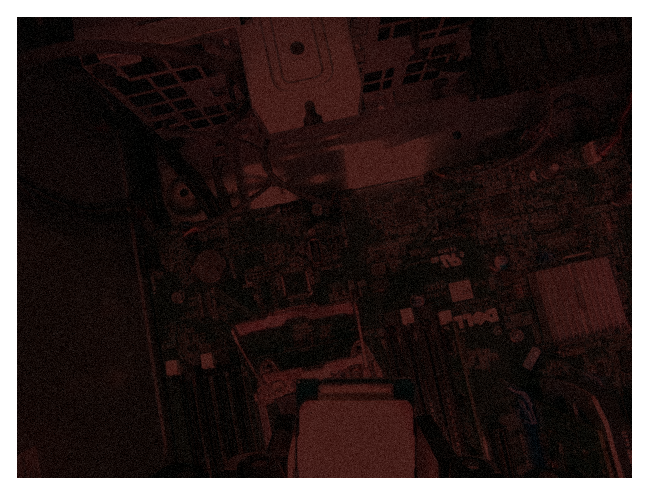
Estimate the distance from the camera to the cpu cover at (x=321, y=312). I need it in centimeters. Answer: It's about 23.4 centimeters away.
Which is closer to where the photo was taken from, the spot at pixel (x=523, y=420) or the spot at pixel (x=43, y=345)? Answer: The spot at pixel (x=43, y=345), by the look of it.
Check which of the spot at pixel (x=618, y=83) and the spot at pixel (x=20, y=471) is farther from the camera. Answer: The spot at pixel (x=618, y=83), by depth.
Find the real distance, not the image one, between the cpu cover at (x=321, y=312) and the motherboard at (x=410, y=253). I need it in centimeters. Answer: Roughly 6.4 centimeters in a straight line.
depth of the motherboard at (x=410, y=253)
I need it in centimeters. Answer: Somewhere near 24.5 centimeters.
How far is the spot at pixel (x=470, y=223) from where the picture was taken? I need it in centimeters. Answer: The spot at pixel (x=470, y=223) sits about 24.4 centimeters away.
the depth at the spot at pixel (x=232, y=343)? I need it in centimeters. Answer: About 24.1 centimeters.
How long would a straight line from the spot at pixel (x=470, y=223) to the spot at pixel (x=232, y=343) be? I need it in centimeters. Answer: The distance is about 16.1 centimeters.
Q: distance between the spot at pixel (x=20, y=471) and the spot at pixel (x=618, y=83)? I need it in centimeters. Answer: It comes to 36.3 centimeters.
